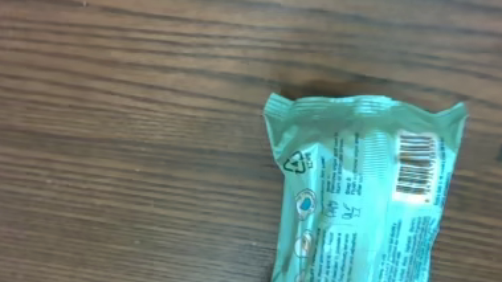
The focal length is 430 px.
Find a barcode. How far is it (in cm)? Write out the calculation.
Position in the image: (417, 144)
Edges: (399, 166), (437, 169)
Size in the image = sqrt((437 - 399)^2 + (169 - 166)^2) = 38 px
True size: about 1.3 cm
Depth = focal length * true size / size in the image = 430 * 1.3 / 38 = 14.7 cm
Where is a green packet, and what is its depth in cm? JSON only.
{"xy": [364, 148], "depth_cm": 14.2}
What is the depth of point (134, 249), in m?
0.218
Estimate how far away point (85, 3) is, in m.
0.185
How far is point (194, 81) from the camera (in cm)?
19.0
